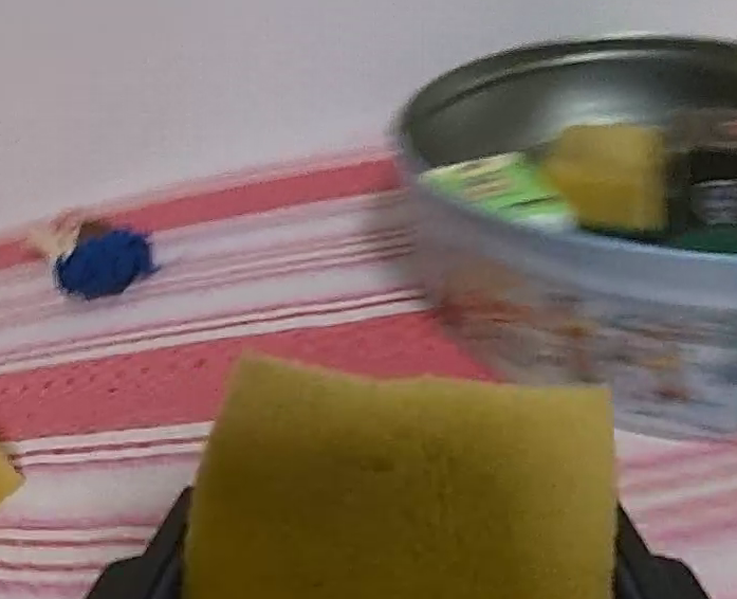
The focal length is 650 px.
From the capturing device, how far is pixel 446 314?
0.824 ft

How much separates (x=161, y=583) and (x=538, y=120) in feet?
1.067

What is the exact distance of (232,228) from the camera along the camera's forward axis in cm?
37.2

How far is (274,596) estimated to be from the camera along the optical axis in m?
0.086

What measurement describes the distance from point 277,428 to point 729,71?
0.356 m

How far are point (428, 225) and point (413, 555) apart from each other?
0.529 feet

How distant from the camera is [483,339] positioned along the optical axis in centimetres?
23.0

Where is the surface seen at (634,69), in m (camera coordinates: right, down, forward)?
(0.156, -0.138, 0.347)

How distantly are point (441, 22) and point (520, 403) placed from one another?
0.357 meters

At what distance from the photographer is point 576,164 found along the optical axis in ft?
0.930

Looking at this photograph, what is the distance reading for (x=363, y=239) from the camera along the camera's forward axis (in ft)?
1.091

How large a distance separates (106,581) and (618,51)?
0.372 metres

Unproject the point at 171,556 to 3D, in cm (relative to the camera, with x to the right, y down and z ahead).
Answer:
(-3.0, 3.8, 9.0)

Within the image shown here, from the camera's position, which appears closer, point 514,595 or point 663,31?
point 514,595

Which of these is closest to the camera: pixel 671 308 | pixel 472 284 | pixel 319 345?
pixel 671 308

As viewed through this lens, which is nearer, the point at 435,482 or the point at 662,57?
the point at 435,482

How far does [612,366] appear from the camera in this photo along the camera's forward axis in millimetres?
187

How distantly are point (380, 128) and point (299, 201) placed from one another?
9.7cm

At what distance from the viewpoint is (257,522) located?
92 millimetres

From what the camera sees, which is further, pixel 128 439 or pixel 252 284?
pixel 252 284

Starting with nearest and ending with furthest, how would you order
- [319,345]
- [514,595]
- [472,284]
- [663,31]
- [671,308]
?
[514,595]
[671,308]
[472,284]
[319,345]
[663,31]

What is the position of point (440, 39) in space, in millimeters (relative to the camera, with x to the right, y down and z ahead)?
(46, -172, 405)

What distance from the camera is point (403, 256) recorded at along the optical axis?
0.310 metres
